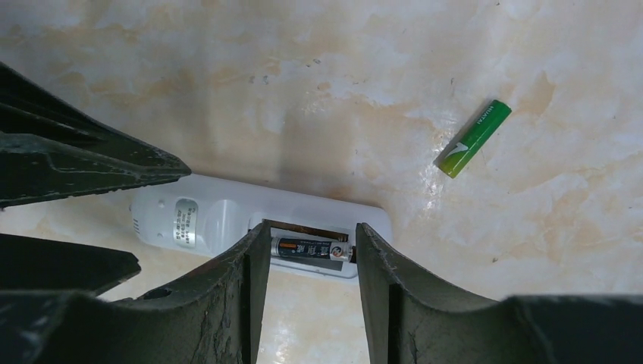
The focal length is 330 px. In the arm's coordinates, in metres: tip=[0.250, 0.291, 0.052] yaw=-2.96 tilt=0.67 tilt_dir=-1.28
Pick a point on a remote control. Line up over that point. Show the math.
Remote control: pixel (227, 217)
Spot straight below the gripper: (317, 214)
Gap right in the picture ~ -0.047 m
Gap up in the picture ~ -0.002 m
Picture right, in the arm's axes = (cos(yaw), sin(yaw)) = (cos(-2.96), sin(-2.96)) = (-0.984, -0.181)
Picture up, in the arm's axes = (-sin(yaw), cos(yaw)) = (0.181, -0.984)
Move = gap right * picture right + gap up * picture up = -0.047 * (-0.984, -0.181) + (-0.002) * (0.181, -0.984) = (0.046, 0.010) m
Target = tip + move = (0.250, 0.291) + (0.046, 0.010) = (0.296, 0.301) m
Distance to move = sqrt(0.046**2 + 0.010**2) = 0.047 m
Lined up before moving (within 0.02 m)? 0.047 >= 0.02, so no
